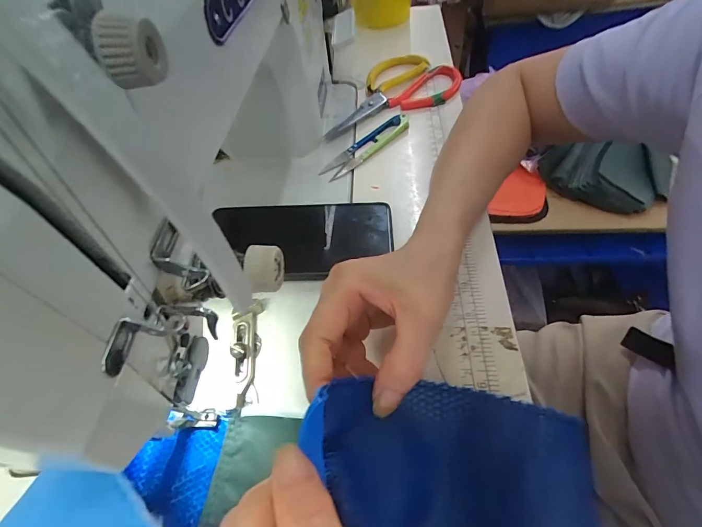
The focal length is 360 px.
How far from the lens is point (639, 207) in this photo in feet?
1.96

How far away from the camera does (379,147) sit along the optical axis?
38.5 centimetres

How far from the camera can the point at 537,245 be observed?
61.3cm

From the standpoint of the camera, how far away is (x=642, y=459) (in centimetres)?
33.4

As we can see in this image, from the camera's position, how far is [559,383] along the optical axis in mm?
394

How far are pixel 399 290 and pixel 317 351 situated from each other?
0.06m

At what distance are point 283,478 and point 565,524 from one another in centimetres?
13.1

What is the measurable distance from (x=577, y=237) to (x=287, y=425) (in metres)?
0.59

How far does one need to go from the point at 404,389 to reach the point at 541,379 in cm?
29.2

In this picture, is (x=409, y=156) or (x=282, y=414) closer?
(x=282, y=414)

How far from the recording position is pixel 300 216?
33.0 cm

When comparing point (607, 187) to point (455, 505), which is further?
point (607, 187)

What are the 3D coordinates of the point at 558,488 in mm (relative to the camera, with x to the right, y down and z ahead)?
(95, 103, 167)

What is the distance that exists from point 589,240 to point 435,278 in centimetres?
53.1

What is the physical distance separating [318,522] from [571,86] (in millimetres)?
331

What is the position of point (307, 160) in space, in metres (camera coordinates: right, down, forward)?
(-0.046, -0.110, 0.386)

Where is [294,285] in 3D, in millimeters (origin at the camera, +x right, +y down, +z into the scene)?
(-46, 18, 294)

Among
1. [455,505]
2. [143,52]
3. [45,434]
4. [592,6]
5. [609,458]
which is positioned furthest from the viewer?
[592,6]

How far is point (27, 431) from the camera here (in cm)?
56.1

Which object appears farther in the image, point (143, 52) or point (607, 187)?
point (607, 187)

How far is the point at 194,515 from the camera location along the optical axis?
0.677ft

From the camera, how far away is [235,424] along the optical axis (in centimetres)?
23.4

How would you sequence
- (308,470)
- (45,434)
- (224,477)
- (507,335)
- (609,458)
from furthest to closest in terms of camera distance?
(45,434), (609,458), (507,335), (224,477), (308,470)
